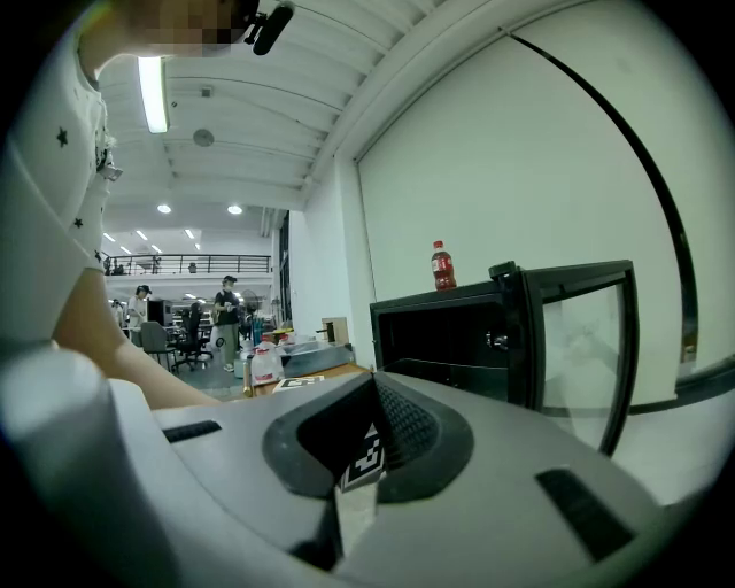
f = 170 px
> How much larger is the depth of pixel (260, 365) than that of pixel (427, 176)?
Approx. 64.9 cm.
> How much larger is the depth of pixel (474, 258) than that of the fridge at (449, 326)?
Approx. 16.3 cm.
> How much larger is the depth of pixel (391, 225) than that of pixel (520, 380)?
Approx. 109.9 cm.
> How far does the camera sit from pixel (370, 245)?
Approx. 146.6 cm.
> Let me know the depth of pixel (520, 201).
Approx. 56.3 cm.
